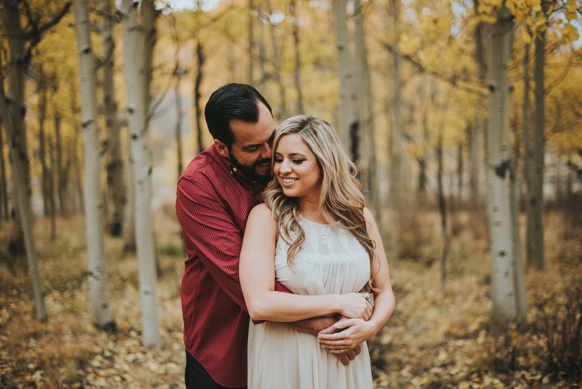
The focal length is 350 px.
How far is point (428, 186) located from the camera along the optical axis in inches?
257

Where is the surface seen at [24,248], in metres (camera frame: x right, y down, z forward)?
(-4.80, 0.96, 6.24)

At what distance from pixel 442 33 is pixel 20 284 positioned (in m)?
7.48

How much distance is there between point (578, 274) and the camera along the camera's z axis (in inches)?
244

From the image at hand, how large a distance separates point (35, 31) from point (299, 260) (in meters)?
4.51

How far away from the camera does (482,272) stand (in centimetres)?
755

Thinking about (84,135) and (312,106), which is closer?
(312,106)

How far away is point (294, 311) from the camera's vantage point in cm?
160

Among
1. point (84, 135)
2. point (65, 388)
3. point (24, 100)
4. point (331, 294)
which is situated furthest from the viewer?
point (24, 100)

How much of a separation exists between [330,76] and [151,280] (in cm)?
1093

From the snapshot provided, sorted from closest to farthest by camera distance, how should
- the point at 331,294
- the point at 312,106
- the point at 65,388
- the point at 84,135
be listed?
the point at 331,294 → the point at 312,106 → the point at 65,388 → the point at 84,135

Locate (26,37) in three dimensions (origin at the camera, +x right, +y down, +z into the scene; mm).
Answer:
(-3150, -1864, 4137)

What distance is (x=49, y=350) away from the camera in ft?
12.2

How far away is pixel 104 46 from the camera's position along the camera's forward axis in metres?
8.38

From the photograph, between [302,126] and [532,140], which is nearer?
[302,126]

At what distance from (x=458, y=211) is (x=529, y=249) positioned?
6.05 m

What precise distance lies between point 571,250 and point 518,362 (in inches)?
223

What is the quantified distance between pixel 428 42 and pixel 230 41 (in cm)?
575

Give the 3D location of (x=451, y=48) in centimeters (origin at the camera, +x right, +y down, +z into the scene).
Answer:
(359, -328, 779)

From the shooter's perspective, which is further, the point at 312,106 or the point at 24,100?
the point at 24,100

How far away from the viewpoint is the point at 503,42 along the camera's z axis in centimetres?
423

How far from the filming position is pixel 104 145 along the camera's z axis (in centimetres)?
707

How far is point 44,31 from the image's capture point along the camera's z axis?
15.0 feet
